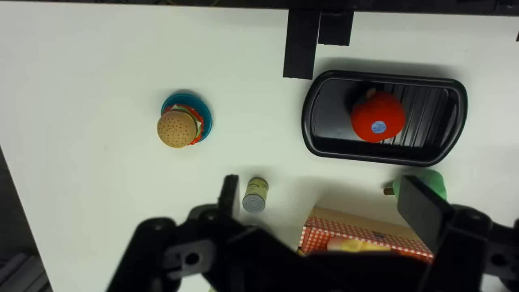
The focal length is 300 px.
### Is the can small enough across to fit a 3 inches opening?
Yes

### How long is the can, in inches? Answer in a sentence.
I'd guess 2.9 inches.

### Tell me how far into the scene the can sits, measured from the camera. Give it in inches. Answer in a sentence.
It's 21.5 inches away.

